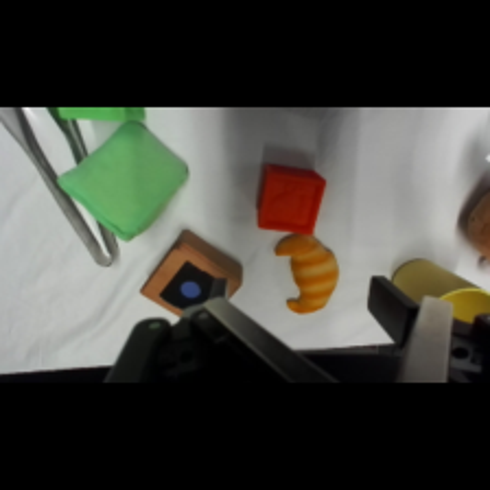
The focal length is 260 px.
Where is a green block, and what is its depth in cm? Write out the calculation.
Location: (125, 184)
Opposite edges: (92, 215), (159, 143)
Span in pixels = sqrt((159 - 92)^2 + (215 - 143)^2) = 98 px
True span ≈ 9.8 cm
Distance = focal length * true span / span in pixels = 260 * 9.8 / 98 = 26.0 cm
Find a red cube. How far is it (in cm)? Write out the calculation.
Location: (292, 197)
Opposite edges: (261, 195), (319, 204)
Span in pixels = sqrt((319 - 261)^2 + (204 - 195)^2) = 59 px
True span ≈ 5.8 cm
Distance = focal length * true span / span in pixels = 260 * 5.8 / 59 = 25.6 cm
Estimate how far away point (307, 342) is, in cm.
39.1
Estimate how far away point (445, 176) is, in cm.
29.6
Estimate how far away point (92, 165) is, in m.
0.246
